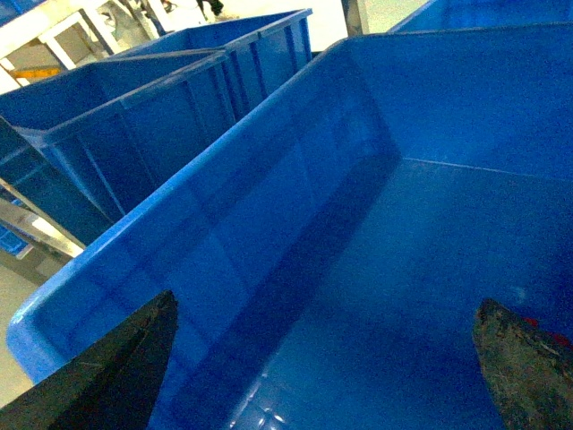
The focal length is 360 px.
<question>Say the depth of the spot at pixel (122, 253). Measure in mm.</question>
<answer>243</answer>
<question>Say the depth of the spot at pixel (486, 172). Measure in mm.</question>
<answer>433</answer>
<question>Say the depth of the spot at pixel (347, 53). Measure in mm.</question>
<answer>423</answer>
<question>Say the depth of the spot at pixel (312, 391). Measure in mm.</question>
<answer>302</answer>
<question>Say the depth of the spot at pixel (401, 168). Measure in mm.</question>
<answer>475</answer>
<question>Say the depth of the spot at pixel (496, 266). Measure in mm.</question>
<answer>343</answer>
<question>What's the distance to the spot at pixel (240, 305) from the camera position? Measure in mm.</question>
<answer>367</answer>
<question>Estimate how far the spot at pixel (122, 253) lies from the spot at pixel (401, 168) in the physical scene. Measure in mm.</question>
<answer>361</answer>
